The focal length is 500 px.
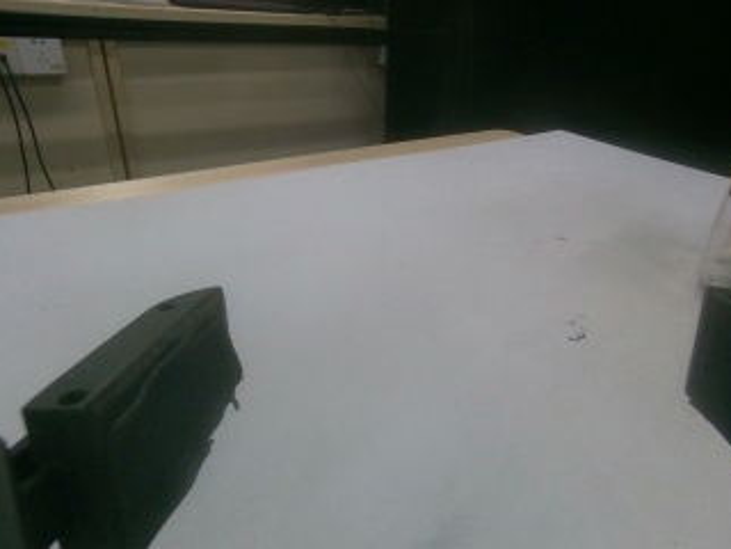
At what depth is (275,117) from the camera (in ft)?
5.402

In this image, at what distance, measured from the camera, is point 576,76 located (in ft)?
2.837

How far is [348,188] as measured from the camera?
434mm

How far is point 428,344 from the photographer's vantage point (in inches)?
9.98

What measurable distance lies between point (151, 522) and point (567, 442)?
17.8cm

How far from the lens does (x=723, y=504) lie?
175mm

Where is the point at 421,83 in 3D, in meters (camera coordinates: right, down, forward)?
(0.173, -0.583, 1.504)

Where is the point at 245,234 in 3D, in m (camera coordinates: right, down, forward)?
(-0.081, -0.028, 0.349)

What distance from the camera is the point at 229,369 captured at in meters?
0.088

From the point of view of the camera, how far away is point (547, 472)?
0.187 meters

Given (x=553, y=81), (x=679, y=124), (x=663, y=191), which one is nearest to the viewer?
(x=663, y=191)

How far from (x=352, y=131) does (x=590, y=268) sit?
1.634 metres

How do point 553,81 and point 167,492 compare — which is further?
point 553,81

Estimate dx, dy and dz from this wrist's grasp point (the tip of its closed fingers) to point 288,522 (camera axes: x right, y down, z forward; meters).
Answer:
(-0.045, 0.075, 0.056)

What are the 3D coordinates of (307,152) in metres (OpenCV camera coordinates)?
(-0.202, -0.434, 1.786)

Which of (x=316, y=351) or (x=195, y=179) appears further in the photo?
(x=195, y=179)

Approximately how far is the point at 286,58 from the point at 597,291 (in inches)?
58.80

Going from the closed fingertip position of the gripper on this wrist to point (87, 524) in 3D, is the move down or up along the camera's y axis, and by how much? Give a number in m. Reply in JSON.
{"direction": "down", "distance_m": 0.022}

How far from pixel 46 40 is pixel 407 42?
35.95 inches

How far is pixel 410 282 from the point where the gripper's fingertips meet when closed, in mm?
192

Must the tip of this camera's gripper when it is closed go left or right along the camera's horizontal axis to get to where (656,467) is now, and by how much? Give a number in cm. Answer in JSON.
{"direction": "right", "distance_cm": 9.7}

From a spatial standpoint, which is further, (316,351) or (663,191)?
(663,191)

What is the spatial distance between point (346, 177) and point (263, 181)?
7.4 cm

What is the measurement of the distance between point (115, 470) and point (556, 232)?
14.58 inches

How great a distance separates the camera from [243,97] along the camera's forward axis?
155.3 centimetres

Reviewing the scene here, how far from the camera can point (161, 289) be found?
286mm

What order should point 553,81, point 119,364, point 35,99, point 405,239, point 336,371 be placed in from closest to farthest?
point 119,364 < point 336,371 < point 405,239 < point 553,81 < point 35,99
